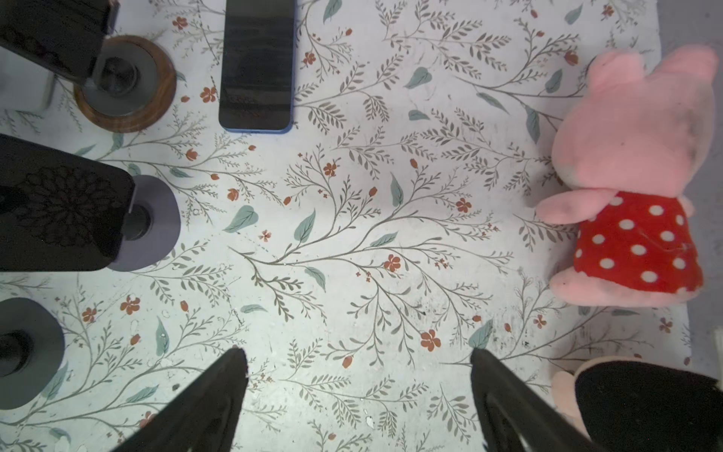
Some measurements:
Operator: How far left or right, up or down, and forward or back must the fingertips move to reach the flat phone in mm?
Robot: That's 98 mm left, 104 mm up and 231 mm forward.
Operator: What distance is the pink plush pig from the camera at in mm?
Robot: I'd say 197 mm.
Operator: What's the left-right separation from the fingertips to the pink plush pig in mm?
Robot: My estimate is 211 mm right.
